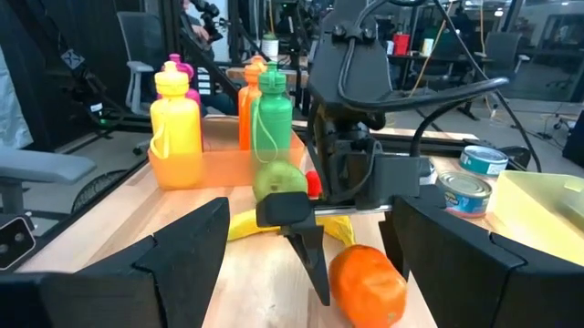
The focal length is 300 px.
Question: Distance from the end of the fingers to the green pear near (280,178), please. Reply in plain English.
Answer: The separation between the fingertips and the green pear near (280,178) measures 31.1 centimeters.

